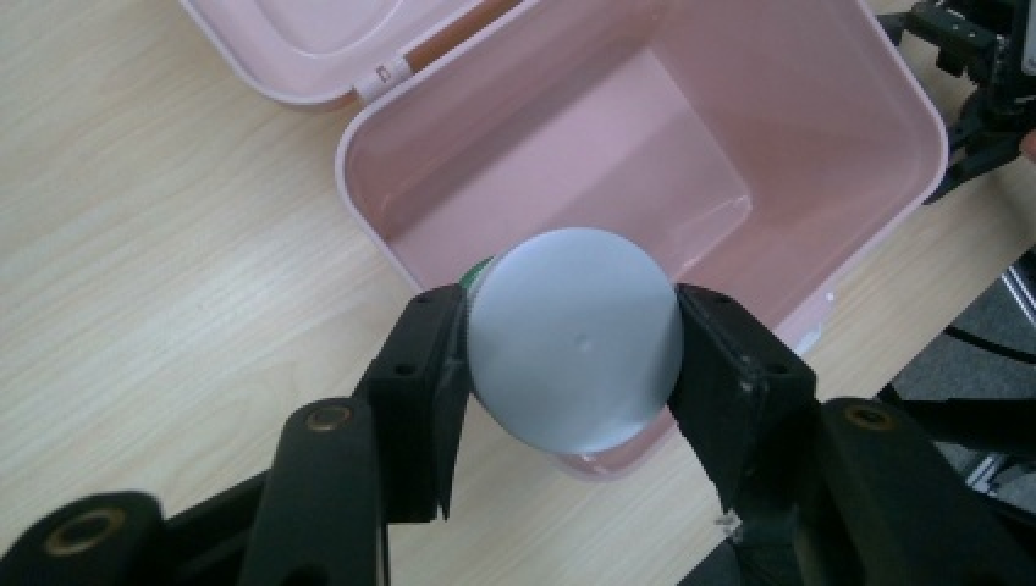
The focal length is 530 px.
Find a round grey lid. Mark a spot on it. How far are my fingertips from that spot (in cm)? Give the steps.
Where the fingertips would meet: pixel (563, 328), depth ≈ 11.4 cm
Round grey lid: pixel (575, 352), depth ≈ 9.3 cm
Forward = object depth − fingertip depth = 9.3 − 11.4 = -2.1 cm
Right of the fingertips ≈ 0.0 cm
Down from the fingertips ≈ 0.3 cm
Total distance = √(forward² + right² + down²) = √((-2.1)² + 0.0² + 0.3²) = 2.1 cm
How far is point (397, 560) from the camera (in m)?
0.298
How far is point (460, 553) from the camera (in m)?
0.306
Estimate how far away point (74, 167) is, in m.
0.269
